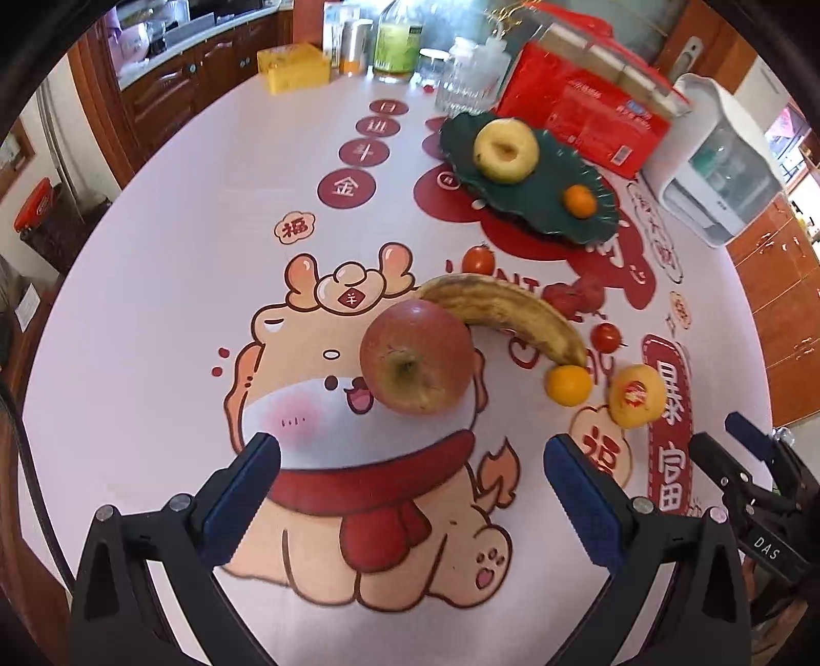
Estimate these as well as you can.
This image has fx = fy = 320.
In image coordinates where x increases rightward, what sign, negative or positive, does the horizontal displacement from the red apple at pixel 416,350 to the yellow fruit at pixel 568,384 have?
positive
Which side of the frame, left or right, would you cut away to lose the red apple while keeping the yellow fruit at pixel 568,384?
left
